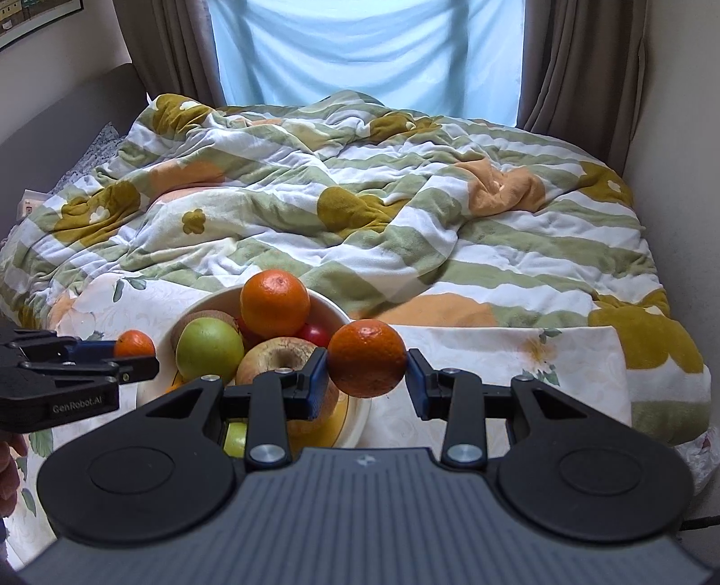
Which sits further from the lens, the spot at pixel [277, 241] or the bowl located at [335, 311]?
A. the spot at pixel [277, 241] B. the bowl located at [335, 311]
A. the spot at pixel [277, 241]
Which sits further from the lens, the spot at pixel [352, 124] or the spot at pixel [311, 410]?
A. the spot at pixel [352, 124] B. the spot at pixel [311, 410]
A. the spot at pixel [352, 124]
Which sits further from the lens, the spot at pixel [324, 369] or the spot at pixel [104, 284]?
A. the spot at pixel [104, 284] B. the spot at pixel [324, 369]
A. the spot at pixel [104, 284]
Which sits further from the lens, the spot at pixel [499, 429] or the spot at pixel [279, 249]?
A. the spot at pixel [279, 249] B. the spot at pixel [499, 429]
A. the spot at pixel [279, 249]
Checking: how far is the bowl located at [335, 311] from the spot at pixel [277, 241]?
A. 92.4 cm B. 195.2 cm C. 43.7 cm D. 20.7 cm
C. 43.7 cm
